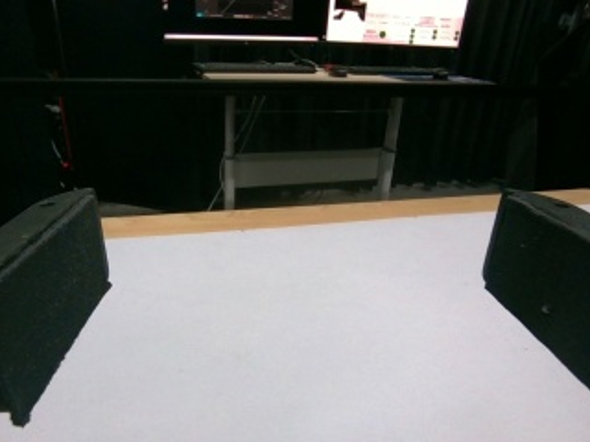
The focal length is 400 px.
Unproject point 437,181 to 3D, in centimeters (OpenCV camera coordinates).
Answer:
(99.8, -27.8, 289.2)

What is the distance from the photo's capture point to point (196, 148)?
6.506 feet

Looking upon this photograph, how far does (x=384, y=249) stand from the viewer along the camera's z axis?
15.42 inches

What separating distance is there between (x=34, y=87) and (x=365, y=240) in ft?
2.986

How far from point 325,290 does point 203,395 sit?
13.4 centimetres

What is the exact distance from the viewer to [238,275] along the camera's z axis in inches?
12.84

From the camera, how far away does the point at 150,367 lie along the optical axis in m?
0.226

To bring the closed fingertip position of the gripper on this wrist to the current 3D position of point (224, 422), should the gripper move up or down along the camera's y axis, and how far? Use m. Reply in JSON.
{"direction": "down", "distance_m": 0.095}

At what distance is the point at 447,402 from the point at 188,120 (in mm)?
1835

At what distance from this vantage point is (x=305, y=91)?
1.129 m

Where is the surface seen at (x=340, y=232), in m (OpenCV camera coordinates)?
(0.046, 0.012, 0.418)

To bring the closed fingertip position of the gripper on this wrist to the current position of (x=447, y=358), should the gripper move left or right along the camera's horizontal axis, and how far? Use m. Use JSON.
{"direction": "right", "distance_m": 0.093}

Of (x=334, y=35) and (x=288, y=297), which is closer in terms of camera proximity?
(x=288, y=297)

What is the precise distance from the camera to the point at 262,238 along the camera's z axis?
0.392m

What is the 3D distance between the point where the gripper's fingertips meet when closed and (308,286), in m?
0.211

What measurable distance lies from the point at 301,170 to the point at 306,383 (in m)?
1.772

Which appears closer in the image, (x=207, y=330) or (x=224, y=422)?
(x=224, y=422)

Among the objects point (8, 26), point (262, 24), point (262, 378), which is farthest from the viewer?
point (262, 24)

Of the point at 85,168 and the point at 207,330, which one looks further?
the point at 85,168

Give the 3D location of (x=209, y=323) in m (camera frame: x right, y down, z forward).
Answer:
(-0.058, 0.069, 0.267)

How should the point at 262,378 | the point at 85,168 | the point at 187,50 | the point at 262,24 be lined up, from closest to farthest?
the point at 262,378 → the point at 262,24 → the point at 187,50 → the point at 85,168

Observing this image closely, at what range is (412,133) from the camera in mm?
2697

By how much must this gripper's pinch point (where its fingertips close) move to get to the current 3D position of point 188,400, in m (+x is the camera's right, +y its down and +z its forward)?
(-0.058, 0.089, 0.095)

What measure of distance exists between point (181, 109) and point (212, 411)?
1825 millimetres

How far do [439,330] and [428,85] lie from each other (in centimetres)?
109.8

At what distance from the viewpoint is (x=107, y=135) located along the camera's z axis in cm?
189.9

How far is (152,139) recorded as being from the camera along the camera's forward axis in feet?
6.237
